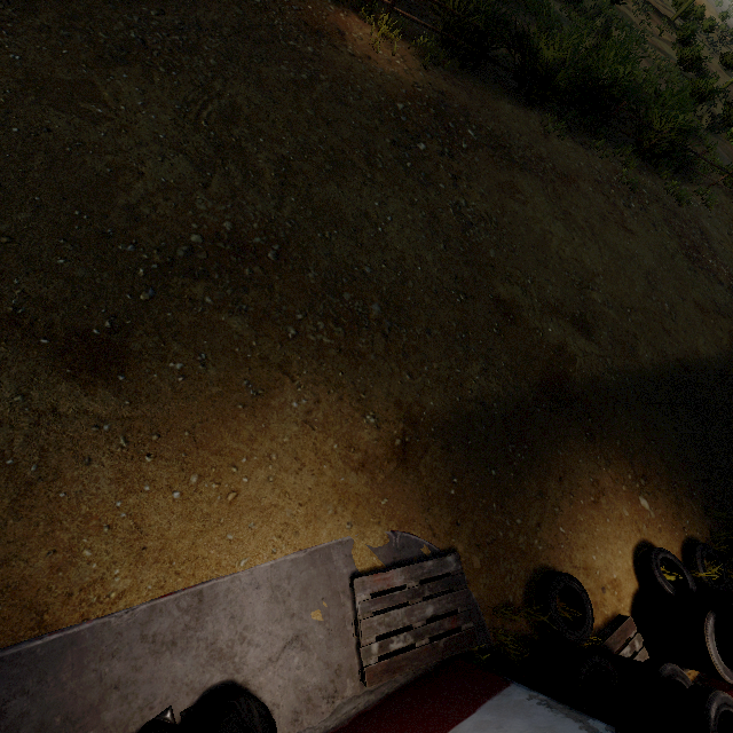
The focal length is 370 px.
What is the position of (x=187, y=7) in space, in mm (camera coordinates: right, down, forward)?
(-2717, -5442, 5555)

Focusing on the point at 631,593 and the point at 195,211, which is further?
the point at 631,593

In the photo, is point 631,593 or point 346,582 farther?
point 631,593

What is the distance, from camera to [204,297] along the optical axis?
12.5 ft

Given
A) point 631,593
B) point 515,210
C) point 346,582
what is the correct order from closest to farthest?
point 346,582, point 631,593, point 515,210

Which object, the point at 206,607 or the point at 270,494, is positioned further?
the point at 270,494

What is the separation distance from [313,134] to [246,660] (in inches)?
251

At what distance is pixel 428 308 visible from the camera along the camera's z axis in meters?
5.09

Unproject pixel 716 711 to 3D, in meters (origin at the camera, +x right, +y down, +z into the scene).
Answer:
(2.97, 2.93, 3.11)

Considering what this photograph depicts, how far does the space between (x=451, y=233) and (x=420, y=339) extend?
227cm

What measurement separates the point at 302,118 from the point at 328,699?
23.0 ft

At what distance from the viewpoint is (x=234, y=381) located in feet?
11.9

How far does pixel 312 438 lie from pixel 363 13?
9.19 m

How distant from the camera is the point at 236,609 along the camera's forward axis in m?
2.94

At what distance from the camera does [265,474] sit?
3.44 meters

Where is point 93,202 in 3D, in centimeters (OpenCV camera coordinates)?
(-276, -166, 371)

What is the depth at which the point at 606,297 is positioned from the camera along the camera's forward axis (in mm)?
7430

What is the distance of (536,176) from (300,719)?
32.7 ft

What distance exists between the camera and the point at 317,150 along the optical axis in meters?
5.43

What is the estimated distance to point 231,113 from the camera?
498 centimetres

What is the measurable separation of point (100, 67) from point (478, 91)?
27.1ft

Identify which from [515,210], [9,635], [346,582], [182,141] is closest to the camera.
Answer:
[9,635]

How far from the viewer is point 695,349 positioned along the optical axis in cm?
825
